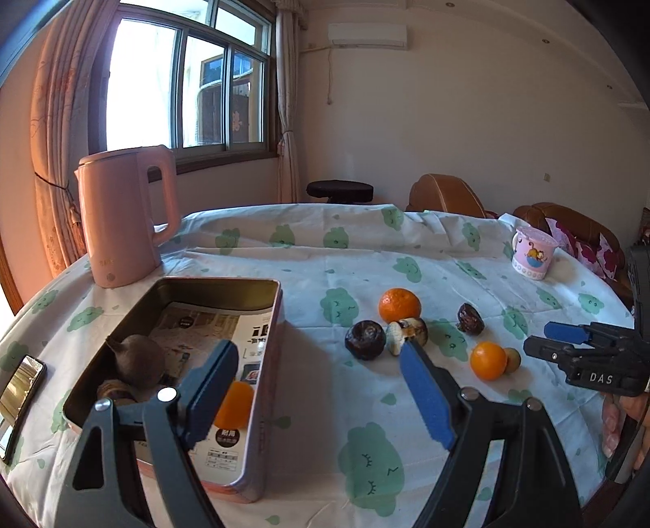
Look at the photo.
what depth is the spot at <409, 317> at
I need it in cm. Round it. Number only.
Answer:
24
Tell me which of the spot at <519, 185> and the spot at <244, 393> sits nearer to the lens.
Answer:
spot at <244, 393>
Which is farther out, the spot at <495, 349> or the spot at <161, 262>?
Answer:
spot at <161, 262>
